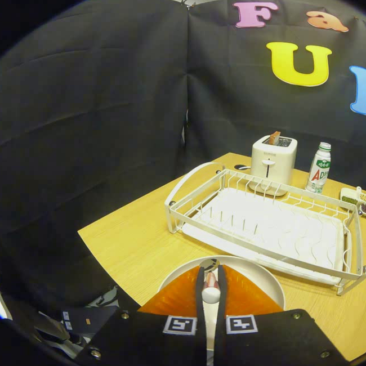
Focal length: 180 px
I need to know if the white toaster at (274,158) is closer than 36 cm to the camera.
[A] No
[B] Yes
[A]
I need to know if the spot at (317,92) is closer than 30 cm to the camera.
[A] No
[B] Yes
[A]
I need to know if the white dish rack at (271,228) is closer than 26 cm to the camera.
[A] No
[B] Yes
[A]
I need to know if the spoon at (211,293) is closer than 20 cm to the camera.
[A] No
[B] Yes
[B]
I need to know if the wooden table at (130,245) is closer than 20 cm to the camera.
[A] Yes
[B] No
[B]
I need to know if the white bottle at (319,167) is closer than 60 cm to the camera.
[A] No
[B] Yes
[B]
